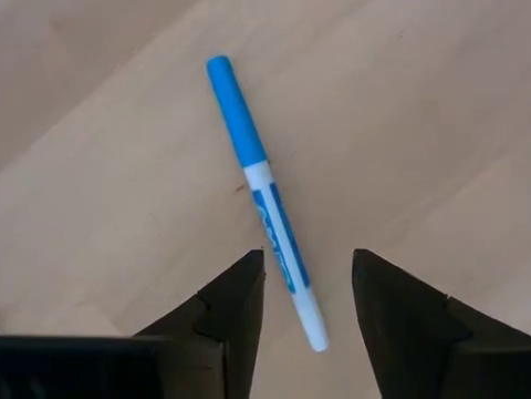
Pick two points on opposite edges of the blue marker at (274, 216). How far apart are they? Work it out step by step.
Actual size ≈ 14.1 cm
Endpoints: (214, 57), (325, 348)
Size in the image = √((325 - 214)² + (348 - 57)²) = 311 px
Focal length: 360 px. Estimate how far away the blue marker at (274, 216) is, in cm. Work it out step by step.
Depth = focal length · actual size / size in the image = 360 · 14.1 / 311 = 16.3 cm
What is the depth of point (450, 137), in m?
0.17
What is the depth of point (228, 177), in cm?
16.4
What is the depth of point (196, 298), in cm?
7.2
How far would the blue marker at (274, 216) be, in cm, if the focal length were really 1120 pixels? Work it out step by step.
Depth = focal length · actual size / size in the image = 1120 · 14.1 / 311 = 50.8 cm
